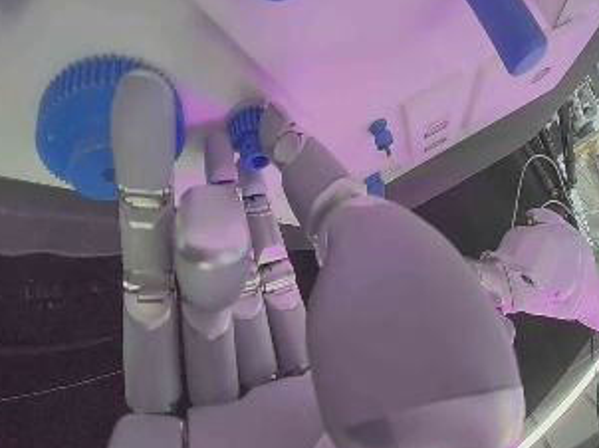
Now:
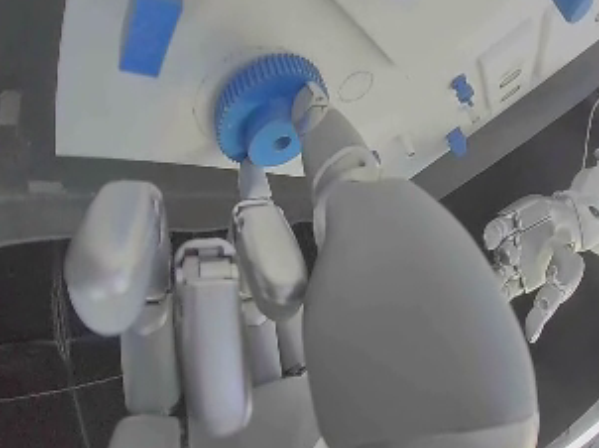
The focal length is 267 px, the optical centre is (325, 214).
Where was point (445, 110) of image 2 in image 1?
[361, 154]
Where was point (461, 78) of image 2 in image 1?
[381, 123]
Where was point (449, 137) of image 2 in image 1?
[365, 183]
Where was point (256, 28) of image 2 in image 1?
[105, 33]
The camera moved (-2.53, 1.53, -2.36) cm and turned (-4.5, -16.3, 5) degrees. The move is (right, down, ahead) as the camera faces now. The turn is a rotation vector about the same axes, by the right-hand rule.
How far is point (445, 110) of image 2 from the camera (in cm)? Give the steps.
Match in image 1: (361, 154)
Lens distortion: too large to triangulate
Depth ≈ 23.1 cm
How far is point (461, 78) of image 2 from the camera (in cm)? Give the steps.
Match in image 1: (381, 123)
Lens distortion: too large to triangulate
Depth ≈ 18.7 cm
